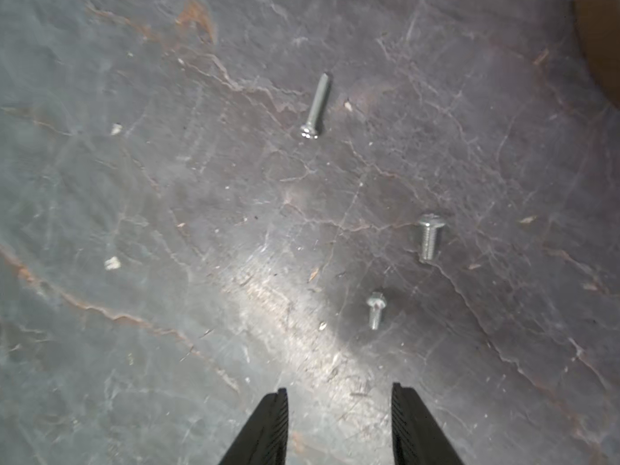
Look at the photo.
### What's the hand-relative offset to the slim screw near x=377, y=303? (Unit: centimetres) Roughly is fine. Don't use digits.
Right one centimetre, up one centimetre, forward four centimetres

